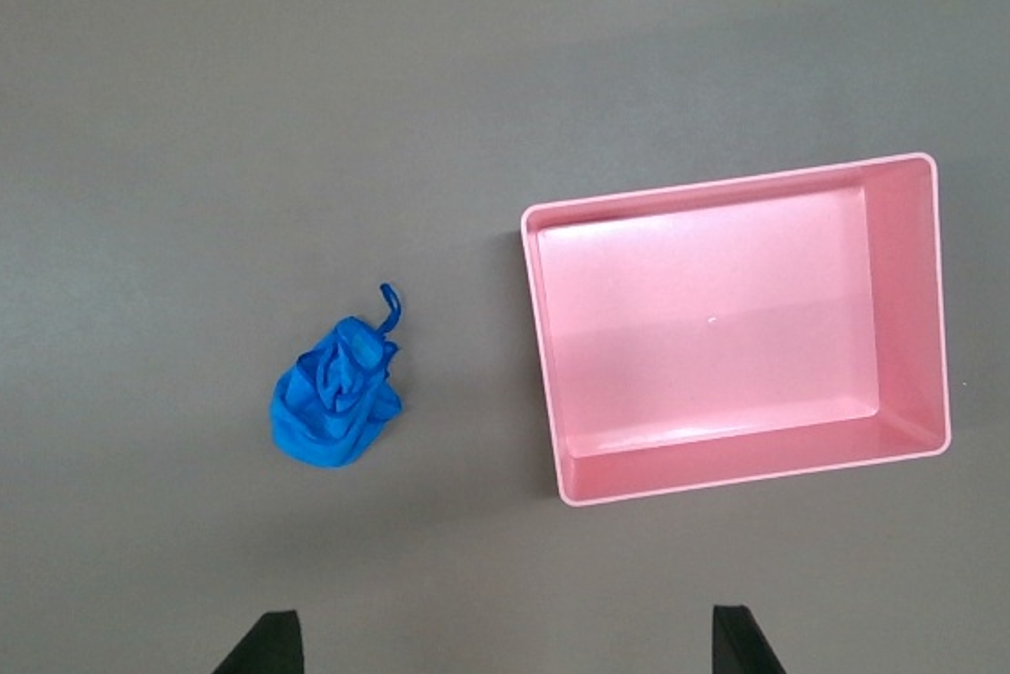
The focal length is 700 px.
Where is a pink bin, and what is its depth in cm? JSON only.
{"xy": [567, 473], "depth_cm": 60.5}
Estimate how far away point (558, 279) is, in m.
0.633
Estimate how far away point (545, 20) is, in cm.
59.6
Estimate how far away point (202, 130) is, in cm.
60.9
